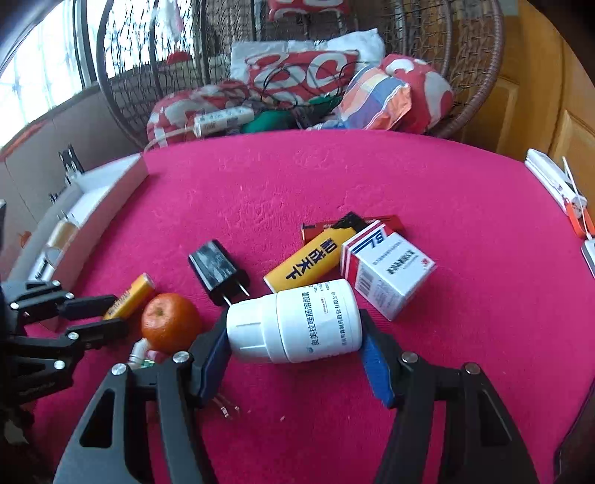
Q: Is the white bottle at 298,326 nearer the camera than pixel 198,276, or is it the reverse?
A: The white bottle at 298,326
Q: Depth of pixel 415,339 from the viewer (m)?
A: 0.126 m
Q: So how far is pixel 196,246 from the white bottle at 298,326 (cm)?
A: 14.8 cm
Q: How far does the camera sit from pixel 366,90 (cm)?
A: 37.3 cm
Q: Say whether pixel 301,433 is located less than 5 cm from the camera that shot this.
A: Nope
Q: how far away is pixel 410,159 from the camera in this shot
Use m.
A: 0.260 m
